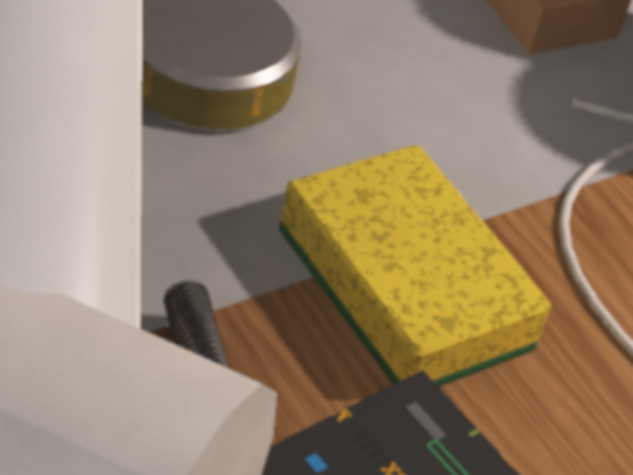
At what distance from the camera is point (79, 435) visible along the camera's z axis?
0.994 ft

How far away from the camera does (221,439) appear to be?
315mm

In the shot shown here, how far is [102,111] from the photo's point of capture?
14.45 inches

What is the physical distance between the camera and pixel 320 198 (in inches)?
31.18

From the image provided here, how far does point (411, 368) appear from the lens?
2.443 feet

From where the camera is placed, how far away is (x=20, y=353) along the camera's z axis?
1.029 ft

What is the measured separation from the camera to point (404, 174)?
2.664 ft

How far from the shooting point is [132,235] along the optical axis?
1.191 ft
